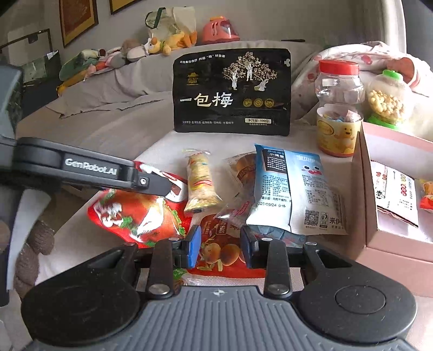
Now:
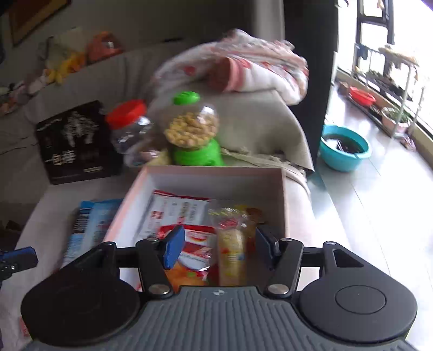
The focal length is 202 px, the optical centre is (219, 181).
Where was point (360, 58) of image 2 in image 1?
out of view
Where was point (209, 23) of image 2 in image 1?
[328, 33]
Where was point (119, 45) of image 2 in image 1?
[235, 33]
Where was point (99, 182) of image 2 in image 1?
[260, 137]
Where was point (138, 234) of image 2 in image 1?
hidden
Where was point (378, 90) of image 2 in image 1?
out of view
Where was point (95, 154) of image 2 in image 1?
[267, 104]
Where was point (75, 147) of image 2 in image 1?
[236, 92]
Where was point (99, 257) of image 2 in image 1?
on the gripper
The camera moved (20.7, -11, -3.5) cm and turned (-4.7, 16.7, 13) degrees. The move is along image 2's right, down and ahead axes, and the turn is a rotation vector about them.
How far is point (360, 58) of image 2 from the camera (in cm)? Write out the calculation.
In image 1: out of view, so can't triangulate
Depth ≈ 159.6 cm
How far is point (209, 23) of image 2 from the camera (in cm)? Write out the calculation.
In image 1: (328, 33)
Lens distortion: too large to triangulate
Depth ≈ 79.5 cm
